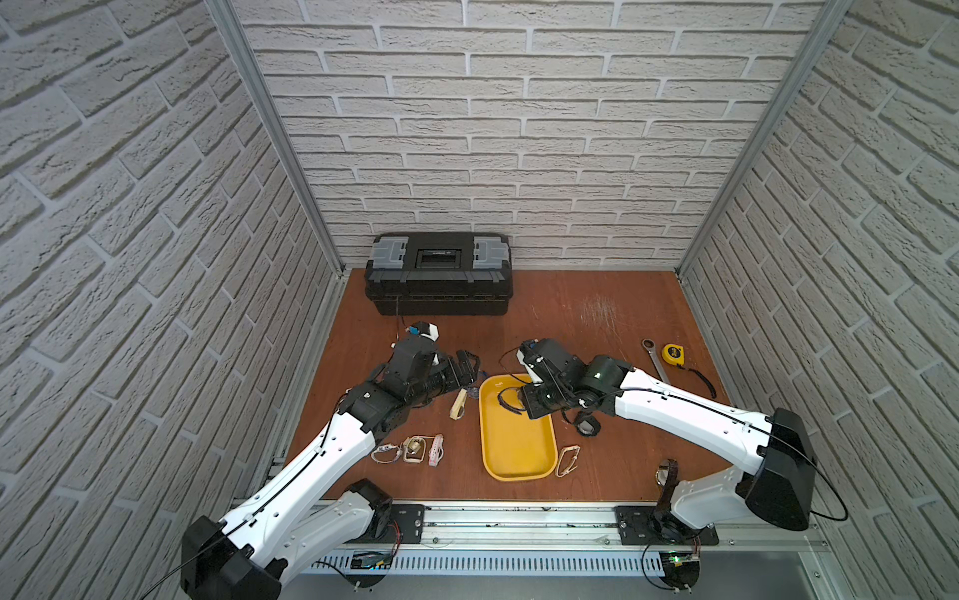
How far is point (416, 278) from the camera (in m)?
0.977
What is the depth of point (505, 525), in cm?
77.0
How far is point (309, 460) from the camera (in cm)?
46.3
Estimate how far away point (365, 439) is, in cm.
49.7
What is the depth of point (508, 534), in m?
0.751
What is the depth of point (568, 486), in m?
0.813
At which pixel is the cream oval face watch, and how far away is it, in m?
(567, 464), 0.834 m
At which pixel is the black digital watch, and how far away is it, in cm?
(587, 424), 84.7 cm
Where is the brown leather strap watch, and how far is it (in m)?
(667, 475), 0.780 m
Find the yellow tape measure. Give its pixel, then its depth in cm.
(674, 354), 99.7 cm
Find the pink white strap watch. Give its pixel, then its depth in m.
(436, 452), 0.817 m
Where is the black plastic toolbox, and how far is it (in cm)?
(427, 273), 97.3 cm
